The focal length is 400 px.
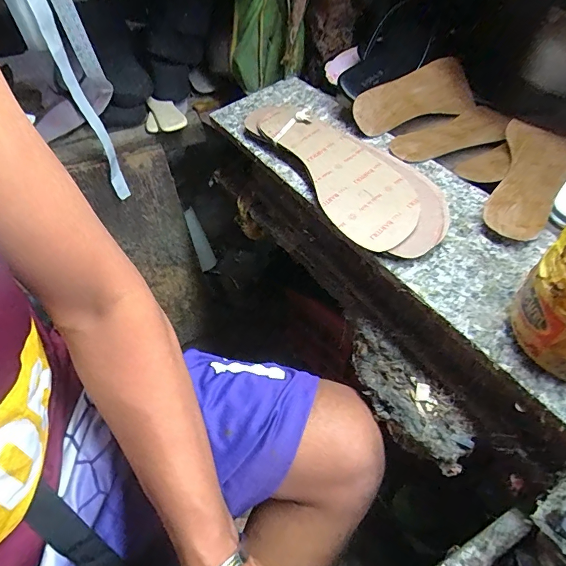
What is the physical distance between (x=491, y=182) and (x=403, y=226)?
12.8cm

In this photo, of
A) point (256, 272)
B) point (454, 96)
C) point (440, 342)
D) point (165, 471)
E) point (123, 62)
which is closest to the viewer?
point (165, 471)

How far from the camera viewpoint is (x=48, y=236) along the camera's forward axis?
0.856 feet

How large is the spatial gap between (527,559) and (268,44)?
694 mm

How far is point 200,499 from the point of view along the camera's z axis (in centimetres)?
31.9

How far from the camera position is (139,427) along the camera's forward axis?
12.45 inches

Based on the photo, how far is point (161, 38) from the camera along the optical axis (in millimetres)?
685

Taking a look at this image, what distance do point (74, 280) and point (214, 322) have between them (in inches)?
36.88

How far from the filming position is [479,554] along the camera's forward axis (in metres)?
0.324

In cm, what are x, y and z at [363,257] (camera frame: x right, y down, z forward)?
(8.3, -2.6, 40.8)

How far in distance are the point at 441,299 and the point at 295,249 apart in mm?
209

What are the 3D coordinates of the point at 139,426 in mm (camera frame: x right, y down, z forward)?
(-115, 114, 316)

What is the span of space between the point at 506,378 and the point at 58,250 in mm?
343

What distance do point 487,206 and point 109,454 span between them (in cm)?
44.8

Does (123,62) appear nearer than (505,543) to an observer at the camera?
No

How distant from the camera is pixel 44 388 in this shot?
35.8cm

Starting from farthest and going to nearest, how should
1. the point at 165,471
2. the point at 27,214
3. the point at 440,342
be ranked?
the point at 440,342
the point at 165,471
the point at 27,214

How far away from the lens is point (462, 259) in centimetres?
37.2

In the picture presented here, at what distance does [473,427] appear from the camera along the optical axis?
362 mm

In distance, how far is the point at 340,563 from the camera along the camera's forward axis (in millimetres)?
737

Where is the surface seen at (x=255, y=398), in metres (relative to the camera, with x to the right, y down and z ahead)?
(-0.028, 0.119, 0.413)

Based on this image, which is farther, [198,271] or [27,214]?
[198,271]

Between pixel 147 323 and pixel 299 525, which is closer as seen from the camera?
pixel 147 323
